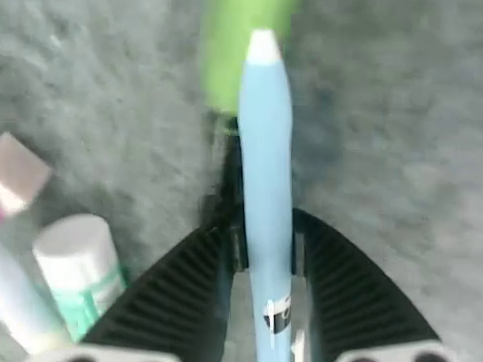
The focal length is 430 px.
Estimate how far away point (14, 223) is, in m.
0.135
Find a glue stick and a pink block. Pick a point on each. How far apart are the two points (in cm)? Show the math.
Glue stick: pixel (77, 266), depth ~ 11.9 cm
Pink block: pixel (15, 172), depth ~ 11.5 cm
Offset in the image plane ~ 3.0 cm
Depth offset = 11.9 - 11.5 = 0.4 cm
Distance = sqrt(offset in the image plane**2 + depth offset**2) = sqrt(3.0**2 + 0.4**2) = 3.0 cm
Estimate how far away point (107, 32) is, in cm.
10.6
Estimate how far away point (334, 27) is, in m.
0.103
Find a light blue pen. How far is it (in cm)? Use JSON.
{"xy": [264, 133], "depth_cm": 9.7}
